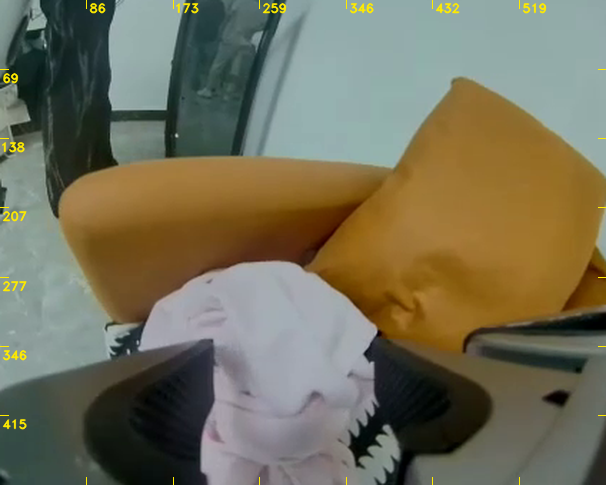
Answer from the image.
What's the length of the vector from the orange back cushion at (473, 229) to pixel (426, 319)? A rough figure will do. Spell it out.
Five inches
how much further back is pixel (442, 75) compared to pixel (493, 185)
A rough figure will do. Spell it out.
Seven inches
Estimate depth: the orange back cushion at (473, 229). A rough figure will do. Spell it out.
Nine inches
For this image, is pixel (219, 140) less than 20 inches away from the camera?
No
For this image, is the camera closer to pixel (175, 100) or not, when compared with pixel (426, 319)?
No
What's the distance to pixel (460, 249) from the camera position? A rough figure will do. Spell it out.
Nine inches
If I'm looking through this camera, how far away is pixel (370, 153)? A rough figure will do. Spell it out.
Twenty-five inches
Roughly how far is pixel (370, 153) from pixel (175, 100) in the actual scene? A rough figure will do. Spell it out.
Thirty-five inches
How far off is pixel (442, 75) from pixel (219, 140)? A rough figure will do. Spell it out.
Thirty-seven inches
